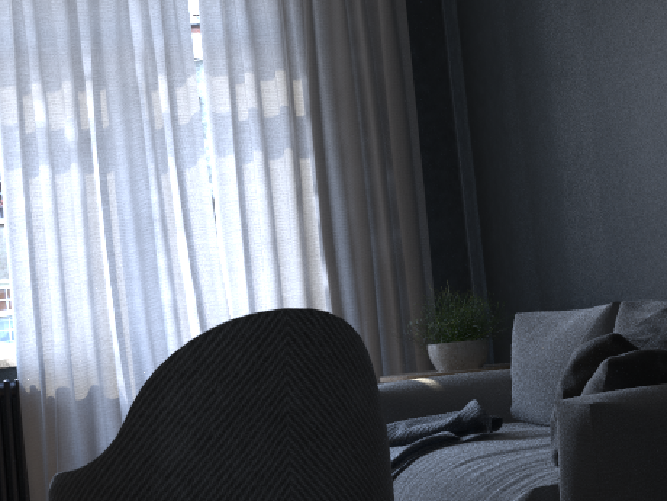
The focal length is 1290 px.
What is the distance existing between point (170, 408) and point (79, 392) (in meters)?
3.41

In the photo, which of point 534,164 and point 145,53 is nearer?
point 534,164

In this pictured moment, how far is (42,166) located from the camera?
18.0 feet

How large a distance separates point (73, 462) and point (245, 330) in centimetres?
353

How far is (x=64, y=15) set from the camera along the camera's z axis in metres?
5.56

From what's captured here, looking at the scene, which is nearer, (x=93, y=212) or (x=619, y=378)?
(x=619, y=378)

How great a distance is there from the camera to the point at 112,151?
551cm

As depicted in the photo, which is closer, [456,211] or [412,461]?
[412,461]

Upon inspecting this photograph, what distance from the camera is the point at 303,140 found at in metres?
5.66

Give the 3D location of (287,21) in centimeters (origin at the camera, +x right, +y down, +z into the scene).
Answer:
(-20, -101, 570)

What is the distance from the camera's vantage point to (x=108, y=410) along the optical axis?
539 centimetres

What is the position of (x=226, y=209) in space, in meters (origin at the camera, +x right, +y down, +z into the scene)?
(-0.46, -0.18, 5.60)

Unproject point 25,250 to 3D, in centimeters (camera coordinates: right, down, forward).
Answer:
(-129, 0, 543)

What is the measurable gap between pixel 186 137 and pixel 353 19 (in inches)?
37.0

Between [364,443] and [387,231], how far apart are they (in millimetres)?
3484

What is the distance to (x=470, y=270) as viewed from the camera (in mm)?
5981

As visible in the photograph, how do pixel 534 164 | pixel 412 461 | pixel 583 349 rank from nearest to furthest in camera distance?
pixel 583 349, pixel 412 461, pixel 534 164

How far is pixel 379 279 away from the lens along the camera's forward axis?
18.7 ft

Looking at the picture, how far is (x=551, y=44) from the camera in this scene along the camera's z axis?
15.7 ft

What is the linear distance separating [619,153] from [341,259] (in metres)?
1.69

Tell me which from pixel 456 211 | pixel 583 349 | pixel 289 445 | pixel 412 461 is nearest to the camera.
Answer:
pixel 289 445

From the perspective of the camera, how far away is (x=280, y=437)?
2105 mm

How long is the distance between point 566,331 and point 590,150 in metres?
0.85
